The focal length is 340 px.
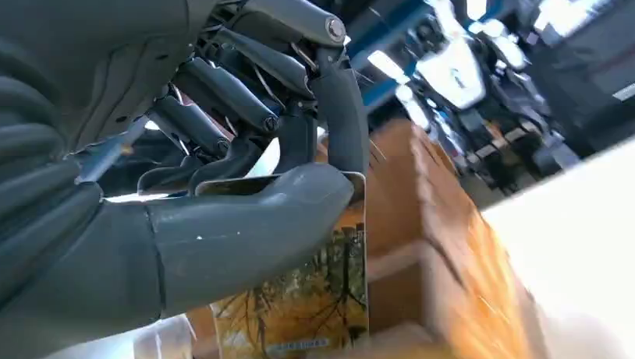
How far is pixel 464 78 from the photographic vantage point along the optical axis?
5.546ft

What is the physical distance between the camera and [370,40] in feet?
12.310

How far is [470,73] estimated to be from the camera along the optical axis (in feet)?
5.507

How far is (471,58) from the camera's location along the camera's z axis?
167.0 centimetres

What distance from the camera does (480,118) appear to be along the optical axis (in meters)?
1.742
